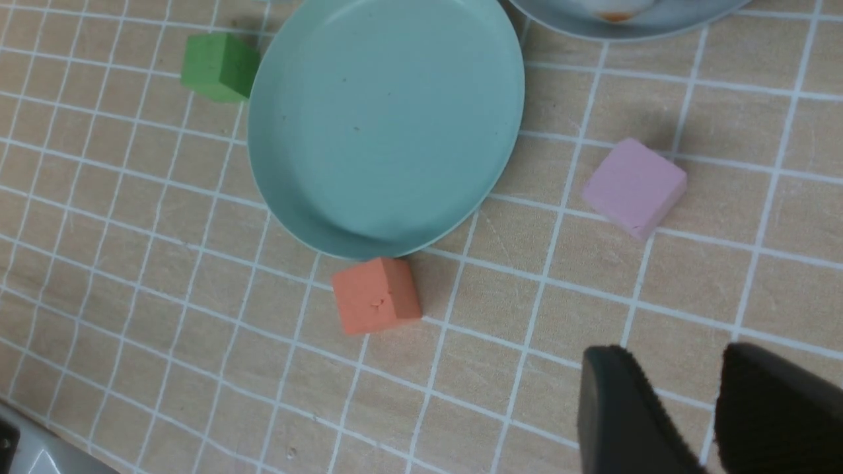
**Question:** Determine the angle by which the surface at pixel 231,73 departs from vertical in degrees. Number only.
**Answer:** 1

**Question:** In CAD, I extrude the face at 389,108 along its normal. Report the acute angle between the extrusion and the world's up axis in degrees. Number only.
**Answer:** 1

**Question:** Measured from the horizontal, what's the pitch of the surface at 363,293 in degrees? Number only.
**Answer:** 3

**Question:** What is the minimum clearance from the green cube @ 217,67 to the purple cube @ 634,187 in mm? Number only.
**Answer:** 247

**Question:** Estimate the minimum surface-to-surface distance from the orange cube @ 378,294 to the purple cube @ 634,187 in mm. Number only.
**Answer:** 109

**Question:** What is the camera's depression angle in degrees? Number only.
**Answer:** 65

